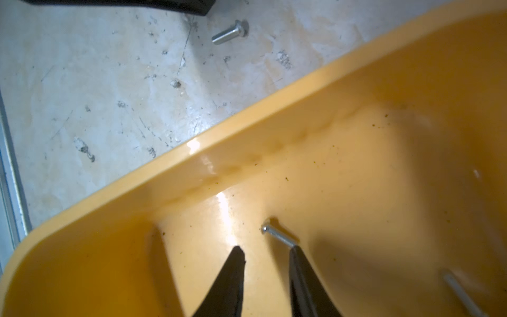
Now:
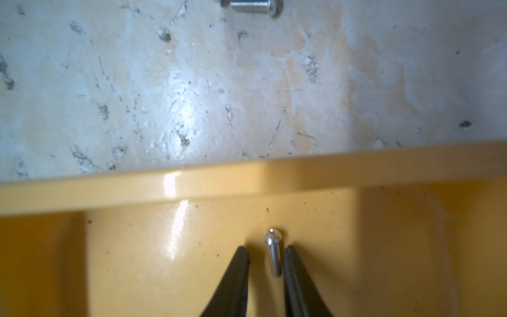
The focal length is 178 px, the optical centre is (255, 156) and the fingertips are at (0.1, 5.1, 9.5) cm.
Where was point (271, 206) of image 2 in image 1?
[288, 175]
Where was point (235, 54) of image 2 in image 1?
[226, 75]
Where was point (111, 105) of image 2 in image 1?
[155, 146]
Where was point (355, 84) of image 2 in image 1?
[322, 55]
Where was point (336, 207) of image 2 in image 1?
[340, 156]
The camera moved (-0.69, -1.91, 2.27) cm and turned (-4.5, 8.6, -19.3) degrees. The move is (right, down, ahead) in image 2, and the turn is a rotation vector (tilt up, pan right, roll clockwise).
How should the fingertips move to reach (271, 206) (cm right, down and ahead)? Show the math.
Match in image 1: (288, 175)
Lens distortion: small
Without the rotation = (288, 175) rotated by (4.5, -8.6, 19.3) degrees = (256, 166)
Disparity in y = 166 - 206 = -40 px
Pixels from centre = 166 - 156 = 10 px
Depth = (focal length * move down - pixels from centre * move ahead) / disparity = (178 * (-1.91) - 10 * 2.27) / (-40) = (-339.98 - 22.7) / (-40) = -362.68 / (-40) = 9.1 cm
Right of the camera = (x - centre x) * depth / focal length = (271 - 255) * 9.1 / 178 = 0.8 cm
Down from the camera = (y - centre y) * depth / focal length = (206 - 156) * 9.1 / 178 = 2.6 cm
From the fingertips = (right, down, depth) - fingertips = (0.8, 2.6, 9.1) - (0.1, 5.1, 9.5) = (0.7, -2.5, -0.4) cm
Between the fingers? no
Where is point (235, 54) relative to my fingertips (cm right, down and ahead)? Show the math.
Match in image 1: (226, 75)
Lens distortion: small
Without the rotation = (226, 75) rotated by (4.5, -8.6, 19.3) degrees = (230, 45)
Disparity in y = 45 - 54 = -9 px, too small to triangulate
Estimated depth ≈ 9.3 cm
Right of the camera ≈ -1.1 cm
Down from the camera ≈ -5.0 cm
From the fingertips = (right, down, depth) - fingertips = (-1.1, -5.0, 9.3) - (0.1, 5.1, 9.5) = (-1.2, -10.1, -0.2) cm
Between the fingers? no
